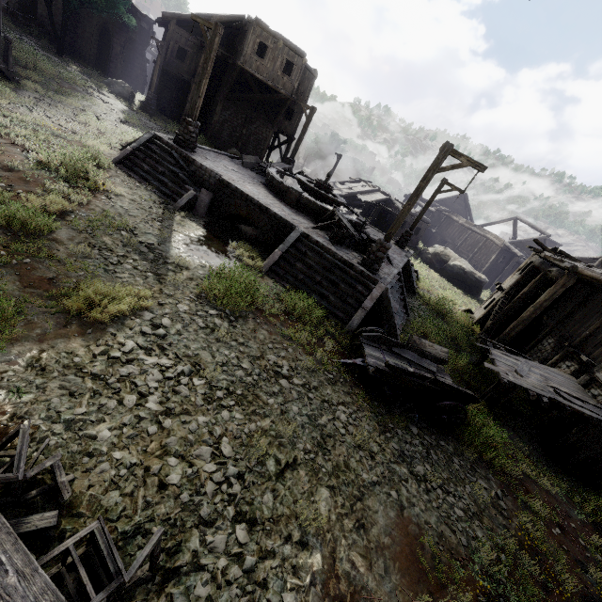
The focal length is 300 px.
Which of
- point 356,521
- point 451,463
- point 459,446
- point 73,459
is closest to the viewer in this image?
point 73,459

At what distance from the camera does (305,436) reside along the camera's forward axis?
5.62 m

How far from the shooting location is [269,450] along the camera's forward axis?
5062mm

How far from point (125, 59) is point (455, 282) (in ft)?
135

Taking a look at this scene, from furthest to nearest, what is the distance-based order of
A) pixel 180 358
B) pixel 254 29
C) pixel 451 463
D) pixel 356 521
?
pixel 254 29 → pixel 451 463 → pixel 180 358 → pixel 356 521

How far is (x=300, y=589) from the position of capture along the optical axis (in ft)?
12.2

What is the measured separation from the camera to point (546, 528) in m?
6.72

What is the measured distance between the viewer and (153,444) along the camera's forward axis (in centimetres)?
427

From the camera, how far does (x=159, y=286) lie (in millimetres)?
7242

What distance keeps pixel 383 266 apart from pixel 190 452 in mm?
10886

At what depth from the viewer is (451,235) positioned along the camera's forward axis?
38.6 m

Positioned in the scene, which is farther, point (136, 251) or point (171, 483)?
point (136, 251)

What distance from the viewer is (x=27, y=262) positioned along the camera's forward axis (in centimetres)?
591

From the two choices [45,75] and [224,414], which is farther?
[45,75]

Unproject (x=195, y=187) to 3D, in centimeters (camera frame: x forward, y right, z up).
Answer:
(1229, -432, 463)

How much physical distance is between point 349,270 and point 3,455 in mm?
9420

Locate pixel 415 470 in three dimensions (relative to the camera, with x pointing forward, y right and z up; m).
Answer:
(6.26, 2.38, -3.53)

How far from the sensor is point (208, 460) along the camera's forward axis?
14.5ft

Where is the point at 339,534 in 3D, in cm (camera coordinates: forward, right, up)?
(446, 57, -347)

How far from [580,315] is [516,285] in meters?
3.60

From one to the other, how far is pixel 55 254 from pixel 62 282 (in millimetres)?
936

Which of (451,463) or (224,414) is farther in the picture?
(451,463)

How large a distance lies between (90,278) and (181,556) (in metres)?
5.42
